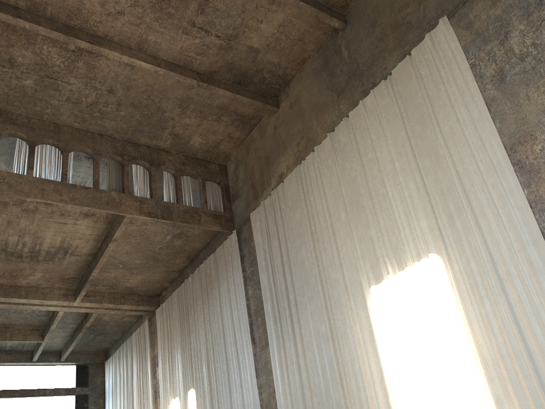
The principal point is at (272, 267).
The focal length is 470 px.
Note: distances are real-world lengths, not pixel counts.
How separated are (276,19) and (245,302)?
25.8 ft

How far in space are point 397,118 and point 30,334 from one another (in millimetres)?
20533

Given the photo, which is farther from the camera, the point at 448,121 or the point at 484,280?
the point at 448,121

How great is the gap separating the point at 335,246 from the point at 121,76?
7.50 m

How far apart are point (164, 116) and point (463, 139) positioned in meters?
9.27

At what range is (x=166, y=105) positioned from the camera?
13.9 m

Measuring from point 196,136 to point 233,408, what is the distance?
874cm

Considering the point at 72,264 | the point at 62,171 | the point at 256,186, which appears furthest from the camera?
the point at 72,264

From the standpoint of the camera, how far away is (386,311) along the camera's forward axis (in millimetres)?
9535

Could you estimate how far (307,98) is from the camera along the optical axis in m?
13.0

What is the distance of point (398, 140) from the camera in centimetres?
971

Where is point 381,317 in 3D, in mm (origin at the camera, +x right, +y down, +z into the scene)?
(2238, 1020, 9572)

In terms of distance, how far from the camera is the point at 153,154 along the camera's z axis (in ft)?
50.3

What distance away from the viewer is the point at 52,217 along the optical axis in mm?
14452

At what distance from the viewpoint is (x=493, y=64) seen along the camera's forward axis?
27.0 ft

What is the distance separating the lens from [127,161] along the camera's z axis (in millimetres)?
14658

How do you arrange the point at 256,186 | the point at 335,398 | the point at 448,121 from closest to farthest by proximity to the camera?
the point at 448,121 < the point at 335,398 < the point at 256,186

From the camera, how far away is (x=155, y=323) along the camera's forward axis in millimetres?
21460

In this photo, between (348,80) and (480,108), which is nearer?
(480,108)

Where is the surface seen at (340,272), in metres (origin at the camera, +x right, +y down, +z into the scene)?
(1.57, 0.11, 10.74)

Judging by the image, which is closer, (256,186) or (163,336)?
(256,186)

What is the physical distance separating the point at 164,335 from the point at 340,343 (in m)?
11.2

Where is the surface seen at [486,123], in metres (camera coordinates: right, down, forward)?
(3.69, -2.49, 8.06)
